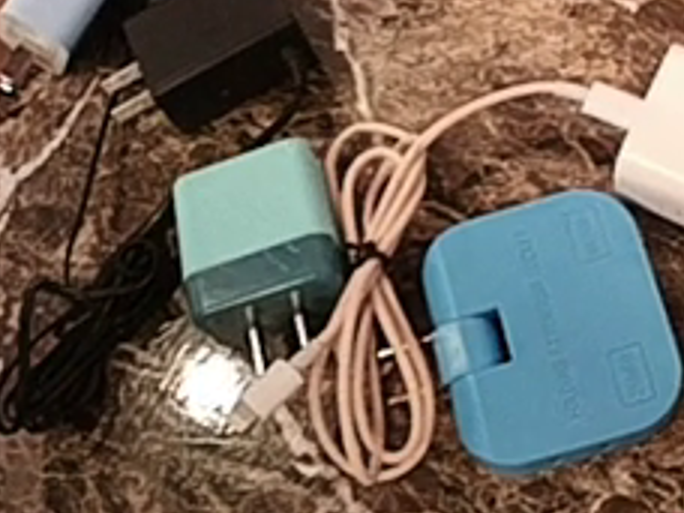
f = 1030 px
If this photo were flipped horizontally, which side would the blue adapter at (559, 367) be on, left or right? left
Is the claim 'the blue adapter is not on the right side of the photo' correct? no
